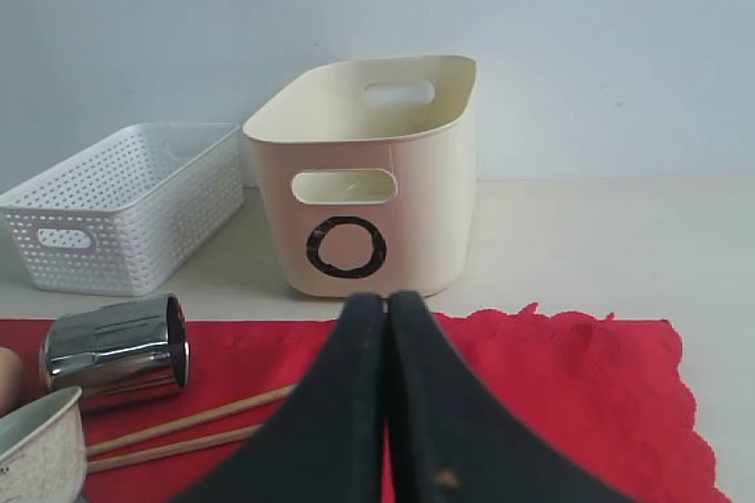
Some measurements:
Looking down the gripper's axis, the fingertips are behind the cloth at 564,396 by 21.6 cm.
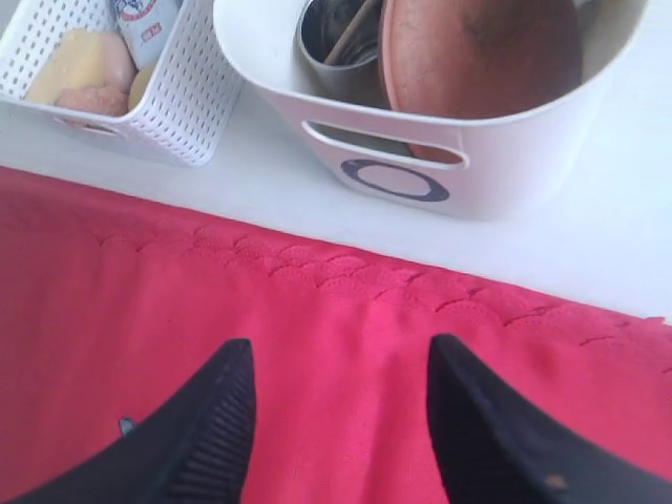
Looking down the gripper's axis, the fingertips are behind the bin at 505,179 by 12.7 cm.
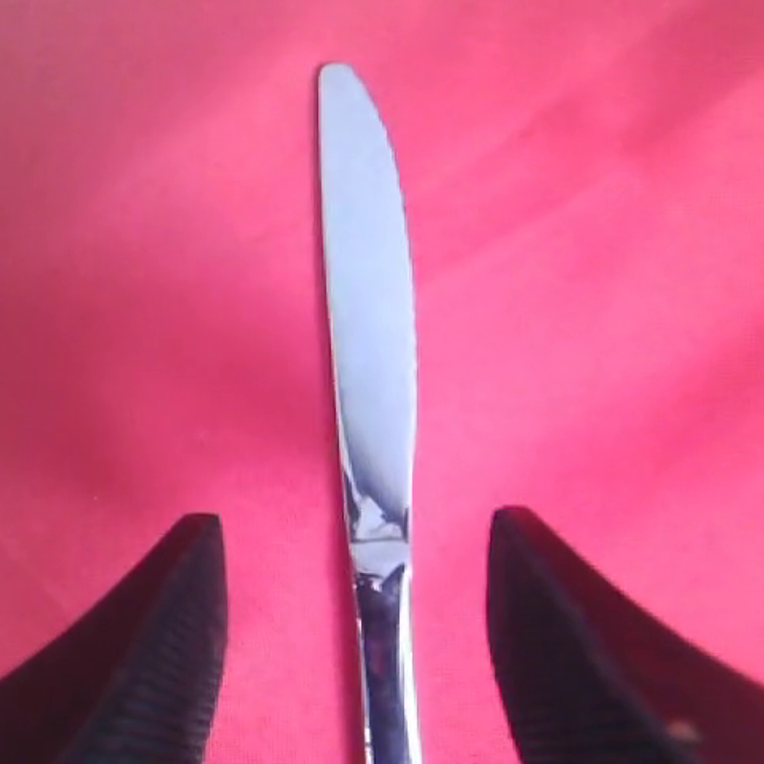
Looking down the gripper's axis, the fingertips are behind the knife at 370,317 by 4.8 cm.
